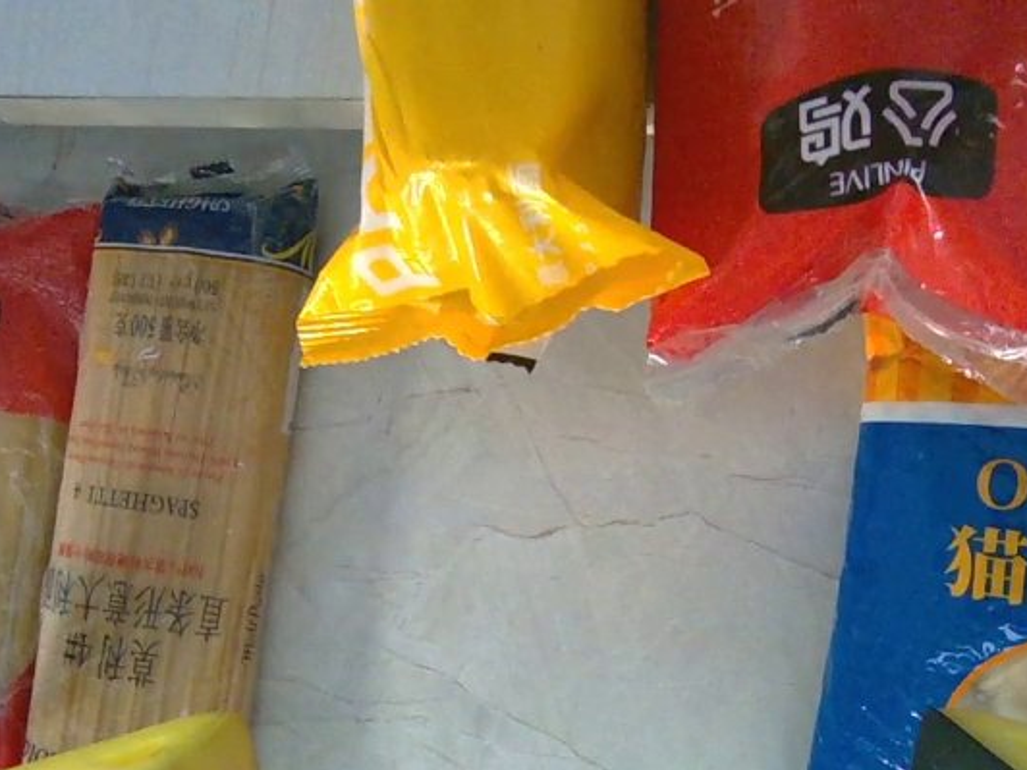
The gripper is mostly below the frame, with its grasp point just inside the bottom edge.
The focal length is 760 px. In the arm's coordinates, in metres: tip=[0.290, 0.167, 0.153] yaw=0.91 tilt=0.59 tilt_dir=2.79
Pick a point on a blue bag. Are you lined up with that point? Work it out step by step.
Blue bag: pixel (1006, 639)
Spot straight below the gripper: (676, 627)
Offset right in the picture ≈ 0.077 m
Offset up in the picture ≈ 0.003 m
Picture right, in the arm's axes = (cos(yaw), sin(yaw)) = (cos(0.91), sin(0.91)) = (0.614, 0.790)
Picture up, in the arm's axes = (-sin(yaw), cos(yaw)) = (-0.790, 0.614)
Move = offset right * picture right + offset up * picture up = 0.077 * (0.614, 0.790) + 0.003 * (-0.790, 0.614) = (0.045, 0.063) m
Target = tip + move = (0.290, 0.167) + (0.045, 0.063) = (0.335, 0.230) m
Length of the move = sqrt(0.045^2 + 0.063^2) = 0.077 m
Lined up (within 0.02 m)? 0.077 >= 0.02, so no
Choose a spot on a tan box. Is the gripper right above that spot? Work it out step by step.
Tan box: pixel (178, 485)
Spot straight below the gripper: (676, 627)
Offset right in the picture ≈ -0.155 m
Offset up in the picture ≈ 0.047 m
Picture right, in the arm's axes = (cos(yaw), sin(yaw)) = (cos(0.91), sin(0.91)) = (0.614, 0.790)
Picture up, in the arm's axes = (-sin(yaw), cos(yaw)) = (-0.790, 0.614)
Move = offset right * picture right + offset up * picture up = -0.155 * (0.614, 0.790) + 0.047 * (-0.790, 0.614) = (-0.132, -0.094) m
Target = tip + move = (0.290, 0.167) + (-0.132, -0.094) = (0.158, 0.073) m
Length of the move = sqrt((-0.132)^2 + (-0.094)^2) = 0.162 m
Lined up (within 0.02 m)? 0.162 >= 0.02, so no
